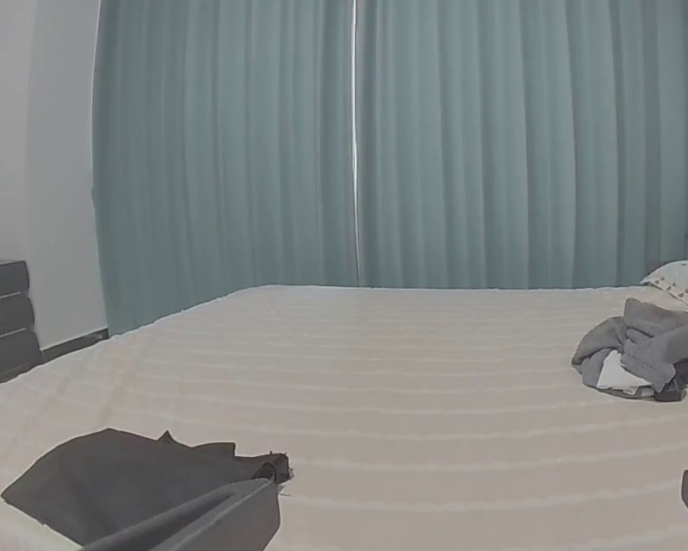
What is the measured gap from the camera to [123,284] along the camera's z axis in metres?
2.622

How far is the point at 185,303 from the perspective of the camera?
2.483 metres

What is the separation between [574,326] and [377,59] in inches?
58.84

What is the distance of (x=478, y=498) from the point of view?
0.449 m

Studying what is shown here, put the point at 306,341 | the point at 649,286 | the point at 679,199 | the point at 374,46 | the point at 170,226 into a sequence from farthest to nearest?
the point at 170,226
the point at 374,46
the point at 679,199
the point at 649,286
the point at 306,341

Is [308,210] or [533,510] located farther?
[308,210]

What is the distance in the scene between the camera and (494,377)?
30.35 inches

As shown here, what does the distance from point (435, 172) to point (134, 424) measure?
1582mm

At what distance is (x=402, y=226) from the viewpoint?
2.004 meters

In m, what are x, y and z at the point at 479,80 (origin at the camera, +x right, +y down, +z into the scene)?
(0.557, -0.851, 1.779)

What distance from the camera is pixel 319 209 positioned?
2.130 meters

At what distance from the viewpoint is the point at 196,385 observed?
836 millimetres

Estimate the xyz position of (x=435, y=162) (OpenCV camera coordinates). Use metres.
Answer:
(0.390, -0.497, 1.907)

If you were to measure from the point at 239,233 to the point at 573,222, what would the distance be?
160.9 centimetres

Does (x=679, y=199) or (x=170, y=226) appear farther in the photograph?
(x=170, y=226)

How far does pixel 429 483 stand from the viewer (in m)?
0.493

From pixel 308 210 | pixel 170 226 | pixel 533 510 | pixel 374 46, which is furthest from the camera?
pixel 170 226

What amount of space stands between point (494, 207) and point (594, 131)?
55.8 centimetres

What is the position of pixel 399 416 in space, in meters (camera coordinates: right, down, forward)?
(0.078, 0.214, 0.667)

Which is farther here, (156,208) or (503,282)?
(156,208)

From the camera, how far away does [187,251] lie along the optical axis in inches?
95.54

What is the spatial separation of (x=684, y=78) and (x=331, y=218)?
68.92 inches

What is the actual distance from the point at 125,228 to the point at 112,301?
1.477ft
